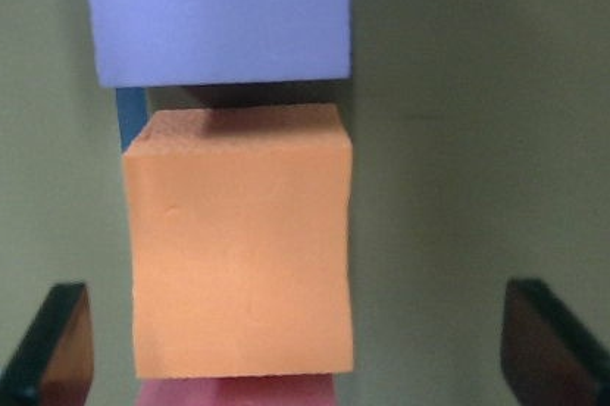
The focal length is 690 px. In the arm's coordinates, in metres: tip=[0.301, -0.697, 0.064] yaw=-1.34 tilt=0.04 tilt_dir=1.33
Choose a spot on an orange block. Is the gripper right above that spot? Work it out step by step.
Orange block: pixel (237, 190)
Going straight down, the gripper lands at: (296, 271)
Error right in the image ~ -0.014 m
Error up in the image ~ 0.022 m
Image right, in the arm's axes = (cos(yaw), sin(yaw)) = (cos(-1.34), sin(-1.34)) = (0.229, -0.973)
Image up, in the arm's axes = (-sin(yaw), cos(yaw)) = (0.973, 0.229)
Move = error right * image right + error up * image up = -0.014 * (0.229, -0.973) + 0.022 * (0.973, 0.229) = (0.018, 0.019) m
New position = tip + move = (0.301, -0.697) + (0.018, 0.019) = (0.319, -0.678) m
Distance to move = sqrt(0.018**2 + 0.019**2) = 0.026 m
Lined up (within 0.02 m)? 0.026 >= 0.02, so no
